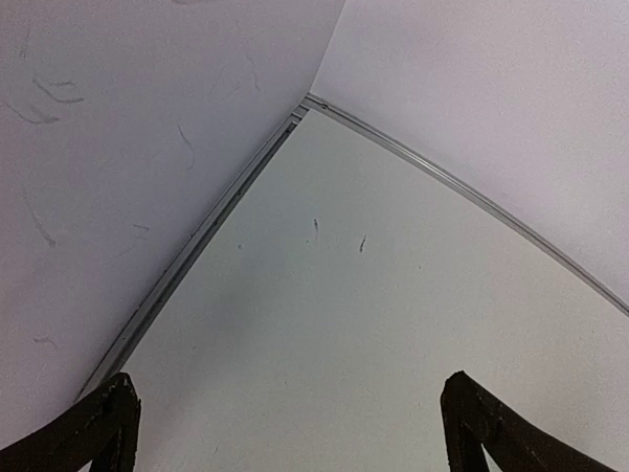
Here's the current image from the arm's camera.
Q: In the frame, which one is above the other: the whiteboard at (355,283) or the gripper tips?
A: the whiteboard at (355,283)
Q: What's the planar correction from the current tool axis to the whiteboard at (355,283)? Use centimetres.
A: 6.9 centimetres right, 15.5 centimetres down
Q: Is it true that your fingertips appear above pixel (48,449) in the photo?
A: yes
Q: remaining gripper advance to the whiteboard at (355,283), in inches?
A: 10.4 inches
